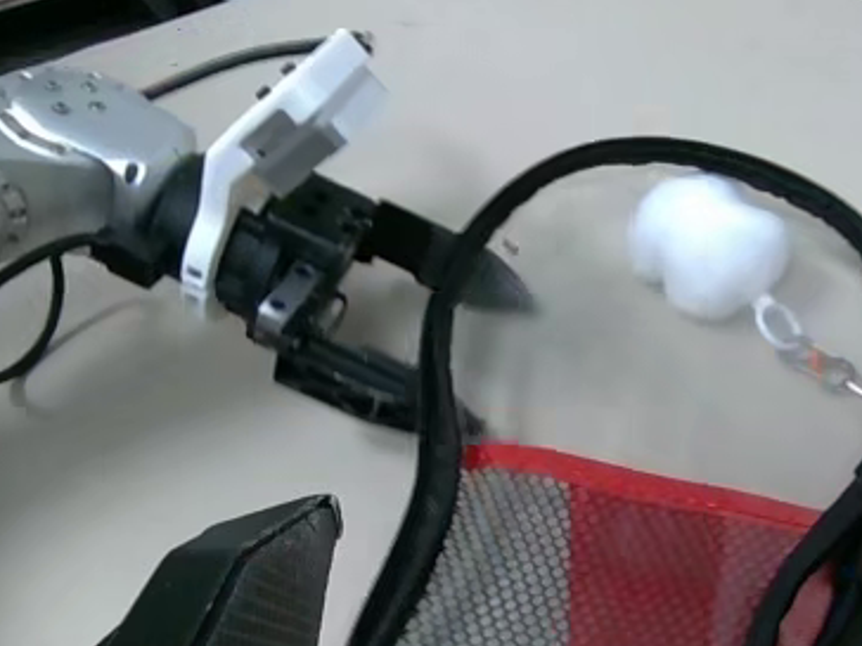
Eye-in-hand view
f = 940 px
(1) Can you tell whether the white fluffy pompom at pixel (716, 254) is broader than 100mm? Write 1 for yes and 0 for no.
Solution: 0
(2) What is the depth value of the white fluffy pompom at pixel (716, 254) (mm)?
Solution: 386mm
